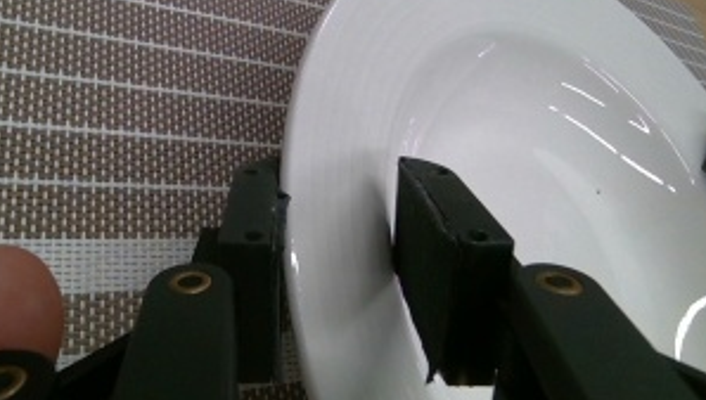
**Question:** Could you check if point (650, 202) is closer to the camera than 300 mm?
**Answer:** Yes.

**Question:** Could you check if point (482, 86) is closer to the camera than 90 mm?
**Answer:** No.

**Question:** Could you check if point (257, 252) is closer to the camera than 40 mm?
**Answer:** No.

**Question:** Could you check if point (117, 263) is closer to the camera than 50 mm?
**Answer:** No.

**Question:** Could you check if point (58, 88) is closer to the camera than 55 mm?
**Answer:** No.

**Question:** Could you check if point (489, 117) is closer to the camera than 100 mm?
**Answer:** No.

